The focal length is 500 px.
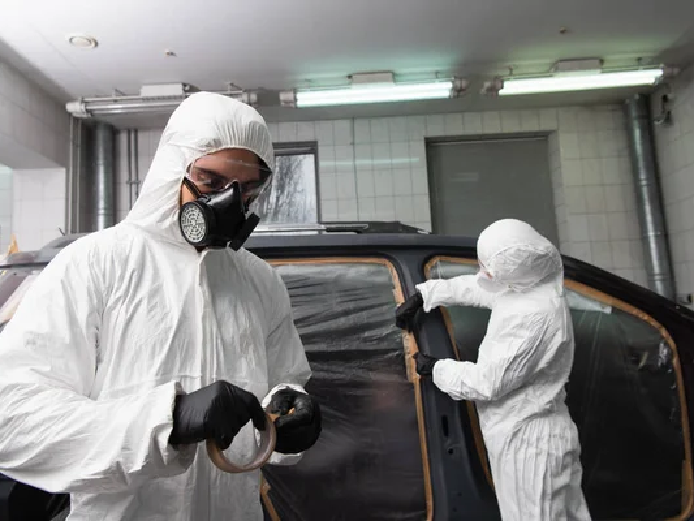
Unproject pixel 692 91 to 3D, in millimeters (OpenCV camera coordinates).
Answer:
(3245, -1588, 4797)

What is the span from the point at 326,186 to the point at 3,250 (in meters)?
3.48

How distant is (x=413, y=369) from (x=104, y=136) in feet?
15.3

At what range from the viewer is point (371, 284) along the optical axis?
208 cm

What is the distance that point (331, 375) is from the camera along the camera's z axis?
192 cm

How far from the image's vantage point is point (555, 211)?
18.5ft

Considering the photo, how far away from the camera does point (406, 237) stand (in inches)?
82.2

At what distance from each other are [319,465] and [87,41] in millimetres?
3676

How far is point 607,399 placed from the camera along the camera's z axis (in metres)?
2.14

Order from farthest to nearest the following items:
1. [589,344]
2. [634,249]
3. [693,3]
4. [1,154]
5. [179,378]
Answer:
[634,249] → [1,154] → [693,3] → [589,344] → [179,378]

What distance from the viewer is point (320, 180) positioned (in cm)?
543

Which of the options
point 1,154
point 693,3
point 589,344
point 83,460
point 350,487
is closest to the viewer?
point 83,460

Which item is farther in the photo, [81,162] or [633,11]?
[81,162]

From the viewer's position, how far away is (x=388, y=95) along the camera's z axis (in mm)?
4468

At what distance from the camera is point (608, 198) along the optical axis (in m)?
5.46

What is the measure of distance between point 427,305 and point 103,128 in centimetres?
466

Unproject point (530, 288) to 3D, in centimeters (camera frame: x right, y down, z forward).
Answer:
(76, 12, 209)

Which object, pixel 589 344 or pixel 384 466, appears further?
pixel 589 344

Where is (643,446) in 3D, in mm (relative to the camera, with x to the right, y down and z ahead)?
(1225, 766, 2098)

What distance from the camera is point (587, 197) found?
5.45m

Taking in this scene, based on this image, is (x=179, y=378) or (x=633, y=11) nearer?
(x=179, y=378)

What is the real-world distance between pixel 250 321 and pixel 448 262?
45.7 inches

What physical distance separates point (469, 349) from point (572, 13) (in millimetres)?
3082
